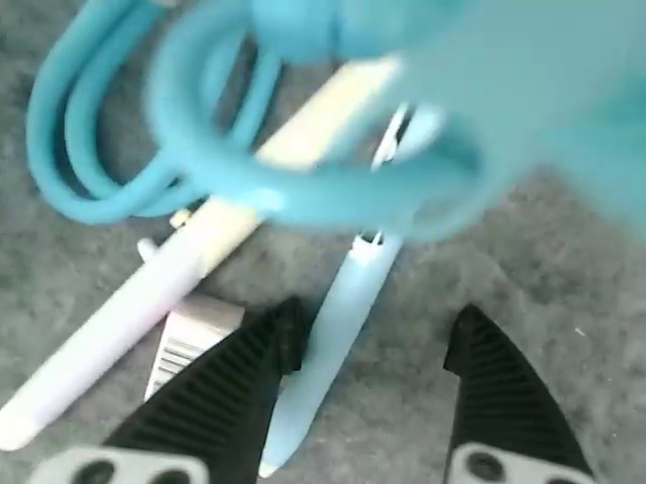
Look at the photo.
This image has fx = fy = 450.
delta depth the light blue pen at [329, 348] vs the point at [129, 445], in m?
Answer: 0.041m.
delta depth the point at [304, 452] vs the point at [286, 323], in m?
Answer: 0.020m.
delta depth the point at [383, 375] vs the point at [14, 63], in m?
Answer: 0.024m.
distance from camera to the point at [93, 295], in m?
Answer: 0.116m.
